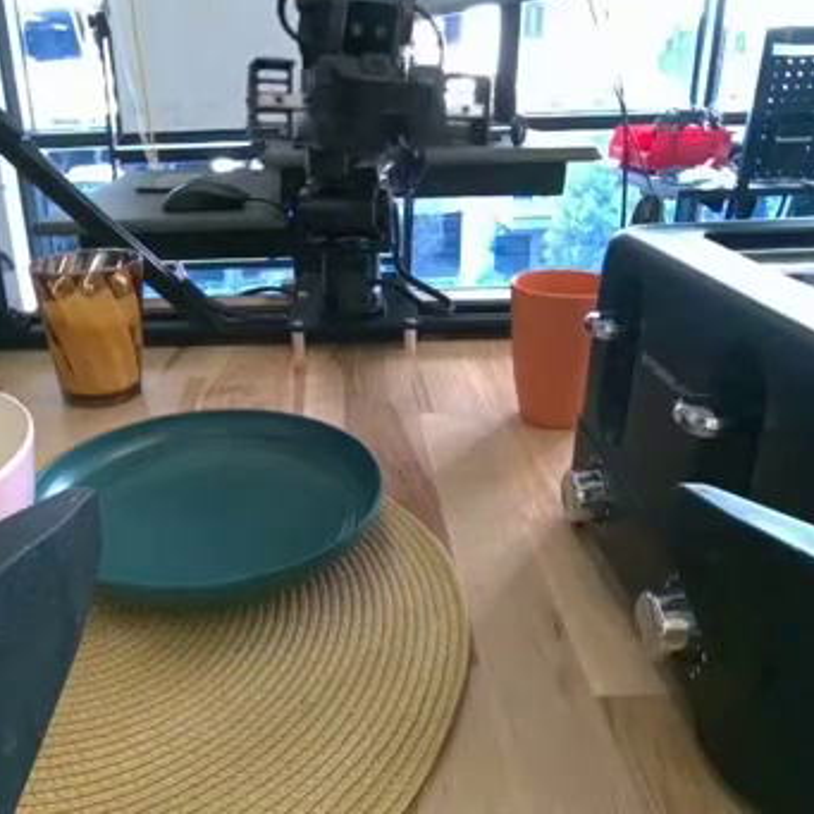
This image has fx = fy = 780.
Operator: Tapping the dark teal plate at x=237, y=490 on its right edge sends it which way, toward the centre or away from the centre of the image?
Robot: away from the centre
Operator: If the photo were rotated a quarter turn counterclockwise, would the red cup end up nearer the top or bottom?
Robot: top
